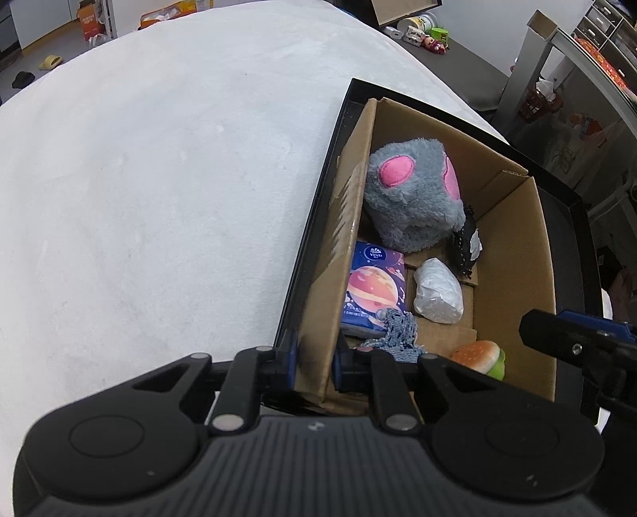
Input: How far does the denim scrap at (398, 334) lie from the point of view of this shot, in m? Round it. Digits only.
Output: 0.18
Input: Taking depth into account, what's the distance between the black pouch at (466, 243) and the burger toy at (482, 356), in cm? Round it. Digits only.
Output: 9
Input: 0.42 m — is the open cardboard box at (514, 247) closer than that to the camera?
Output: Yes.
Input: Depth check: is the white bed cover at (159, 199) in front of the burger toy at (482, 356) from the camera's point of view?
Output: No.
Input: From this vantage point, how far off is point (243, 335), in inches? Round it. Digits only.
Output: 8
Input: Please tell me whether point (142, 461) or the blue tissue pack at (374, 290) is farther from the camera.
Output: blue tissue pack at (374, 290)
